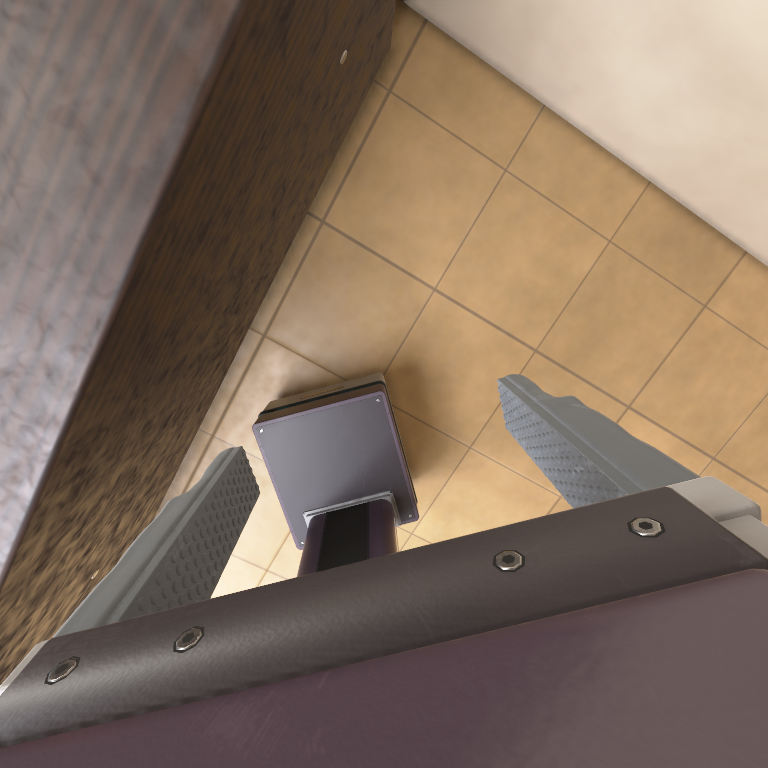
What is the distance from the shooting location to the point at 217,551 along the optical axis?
0.140 metres

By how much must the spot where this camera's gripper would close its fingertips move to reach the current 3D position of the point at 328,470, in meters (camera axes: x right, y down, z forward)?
(-0.158, 0.230, 1.065)

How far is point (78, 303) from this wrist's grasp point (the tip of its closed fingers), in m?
0.493

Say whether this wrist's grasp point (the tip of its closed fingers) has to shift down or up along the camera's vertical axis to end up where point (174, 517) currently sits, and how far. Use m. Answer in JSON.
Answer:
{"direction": "down", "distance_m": 0.018}

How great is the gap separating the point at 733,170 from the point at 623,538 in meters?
1.388

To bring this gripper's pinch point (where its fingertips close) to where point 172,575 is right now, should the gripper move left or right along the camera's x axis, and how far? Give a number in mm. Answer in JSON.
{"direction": "left", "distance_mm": 52}

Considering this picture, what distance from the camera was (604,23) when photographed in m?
0.854

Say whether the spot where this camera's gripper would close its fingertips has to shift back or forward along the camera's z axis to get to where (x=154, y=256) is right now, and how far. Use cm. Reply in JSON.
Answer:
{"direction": "forward", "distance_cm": 34.2}

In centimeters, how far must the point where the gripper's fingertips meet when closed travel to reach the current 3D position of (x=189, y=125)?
45.7

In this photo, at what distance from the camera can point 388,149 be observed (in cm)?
124.7

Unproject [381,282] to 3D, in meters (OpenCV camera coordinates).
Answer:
(-0.008, -0.320, 1.347)

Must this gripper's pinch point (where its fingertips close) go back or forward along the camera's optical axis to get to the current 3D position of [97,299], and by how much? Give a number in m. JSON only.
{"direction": "forward", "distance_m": 0.319}

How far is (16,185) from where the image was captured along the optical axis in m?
0.469

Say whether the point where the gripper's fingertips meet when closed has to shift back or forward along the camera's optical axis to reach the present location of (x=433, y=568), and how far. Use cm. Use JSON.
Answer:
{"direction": "back", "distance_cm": 11.8}

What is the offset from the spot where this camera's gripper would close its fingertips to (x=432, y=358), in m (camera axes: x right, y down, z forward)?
(0.165, -0.108, 1.234)

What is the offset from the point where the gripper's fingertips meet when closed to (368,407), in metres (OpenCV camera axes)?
(-0.040, 0.043, 1.017)

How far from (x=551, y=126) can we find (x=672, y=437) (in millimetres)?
1121

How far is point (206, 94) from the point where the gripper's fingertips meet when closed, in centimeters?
46.6

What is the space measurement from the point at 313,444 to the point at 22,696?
1.178 m

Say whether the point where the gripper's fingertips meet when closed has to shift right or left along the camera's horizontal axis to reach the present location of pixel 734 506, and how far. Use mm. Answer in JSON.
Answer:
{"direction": "right", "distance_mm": 65}
